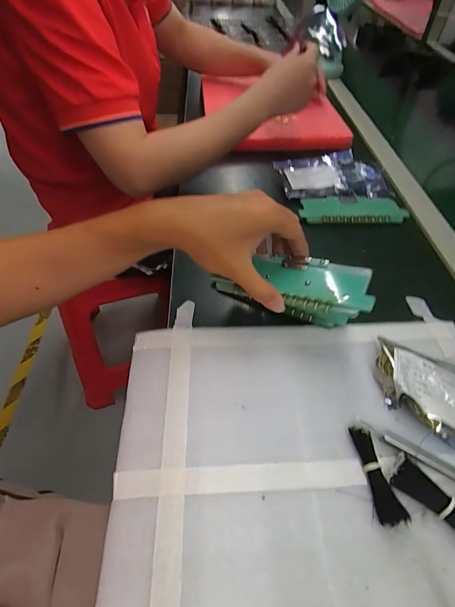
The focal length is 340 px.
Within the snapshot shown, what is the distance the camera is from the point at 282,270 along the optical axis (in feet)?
1.123

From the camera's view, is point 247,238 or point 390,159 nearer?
point 247,238

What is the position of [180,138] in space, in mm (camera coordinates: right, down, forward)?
(-64, -226, 482)

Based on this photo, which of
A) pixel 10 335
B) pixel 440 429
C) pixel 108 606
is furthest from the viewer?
pixel 10 335

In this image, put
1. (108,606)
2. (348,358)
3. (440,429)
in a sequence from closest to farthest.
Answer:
(108,606)
(440,429)
(348,358)

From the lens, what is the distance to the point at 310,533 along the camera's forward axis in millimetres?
235

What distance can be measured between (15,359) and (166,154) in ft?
3.077

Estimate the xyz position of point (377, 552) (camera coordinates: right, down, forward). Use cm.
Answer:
(10.3, 17.2, 22.9)

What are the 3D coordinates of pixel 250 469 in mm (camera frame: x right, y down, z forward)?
(18, 130, 264)

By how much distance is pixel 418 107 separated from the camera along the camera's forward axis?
3.852 ft

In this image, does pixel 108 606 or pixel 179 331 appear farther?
pixel 179 331

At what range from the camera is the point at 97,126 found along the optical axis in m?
0.443

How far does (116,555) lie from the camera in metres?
0.233

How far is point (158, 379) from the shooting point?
1.046 feet

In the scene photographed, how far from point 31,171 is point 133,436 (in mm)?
548

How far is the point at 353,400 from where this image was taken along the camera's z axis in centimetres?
30.8

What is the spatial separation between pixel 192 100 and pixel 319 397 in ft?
3.071

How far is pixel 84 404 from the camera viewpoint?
110.3 cm

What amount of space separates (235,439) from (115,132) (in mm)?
400

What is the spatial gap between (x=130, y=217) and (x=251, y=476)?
22.6 cm

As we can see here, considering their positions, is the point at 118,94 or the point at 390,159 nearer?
the point at 118,94

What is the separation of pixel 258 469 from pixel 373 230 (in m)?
0.374

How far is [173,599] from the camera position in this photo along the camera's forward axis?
0.698 ft
